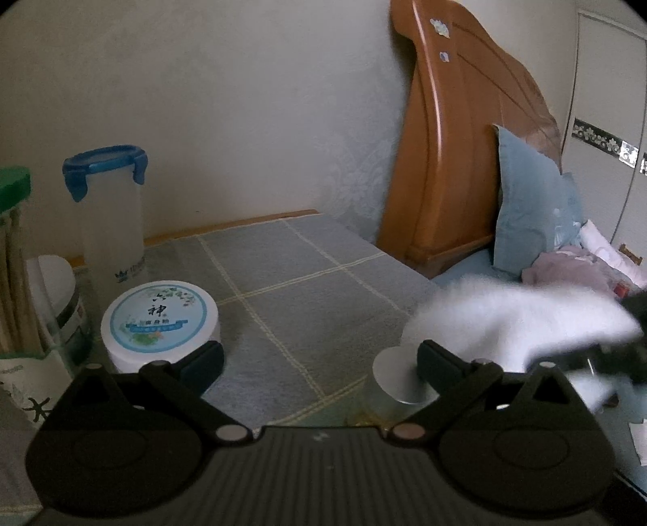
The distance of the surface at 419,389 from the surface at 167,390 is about 11.2 cm.
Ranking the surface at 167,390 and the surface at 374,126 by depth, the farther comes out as the surface at 374,126.
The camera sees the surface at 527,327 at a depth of 14.2 cm.
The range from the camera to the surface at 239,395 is 21.6 cm.
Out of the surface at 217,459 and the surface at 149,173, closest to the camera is the surface at 217,459.
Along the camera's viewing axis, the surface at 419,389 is 13.3 cm out.
